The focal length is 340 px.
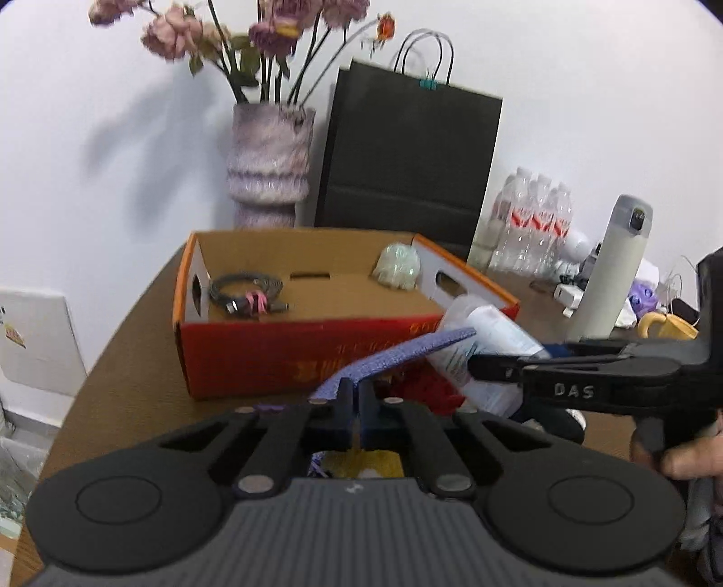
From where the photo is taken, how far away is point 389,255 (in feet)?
1.55

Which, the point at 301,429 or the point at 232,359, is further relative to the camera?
the point at 232,359

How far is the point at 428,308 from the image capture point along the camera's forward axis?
1.476 feet

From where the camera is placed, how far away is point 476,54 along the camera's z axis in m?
0.48

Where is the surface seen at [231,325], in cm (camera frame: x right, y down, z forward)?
(-8.5, 1.5, 21.8)

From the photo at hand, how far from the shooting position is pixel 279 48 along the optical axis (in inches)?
11.96

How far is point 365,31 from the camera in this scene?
17.50 inches

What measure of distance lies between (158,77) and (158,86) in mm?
17

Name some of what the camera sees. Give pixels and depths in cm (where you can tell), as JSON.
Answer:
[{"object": "red-and-orange cardboard box", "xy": [280, 357], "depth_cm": 24.3}, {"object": "yellow mug", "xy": [664, 325]}, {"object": "thin purple glittery sheet", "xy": [407, 350]}, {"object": "translucent white labelled container", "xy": [493, 330], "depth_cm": 22.1}, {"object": "black paper bag", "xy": [407, 158], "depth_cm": 47.5}]

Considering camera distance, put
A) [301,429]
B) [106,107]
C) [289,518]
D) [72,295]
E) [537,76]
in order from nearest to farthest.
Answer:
[289,518] → [301,429] → [106,107] → [537,76] → [72,295]

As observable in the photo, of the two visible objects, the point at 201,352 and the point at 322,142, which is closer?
the point at 201,352

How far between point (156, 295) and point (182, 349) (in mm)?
205

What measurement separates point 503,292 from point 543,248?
0.42 meters

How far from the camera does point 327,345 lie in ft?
0.82

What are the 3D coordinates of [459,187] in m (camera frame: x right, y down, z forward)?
(0.163, -0.183, 0.496)

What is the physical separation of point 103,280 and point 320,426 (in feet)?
2.38

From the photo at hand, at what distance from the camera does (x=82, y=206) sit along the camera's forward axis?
494 mm

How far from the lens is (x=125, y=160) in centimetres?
48.0
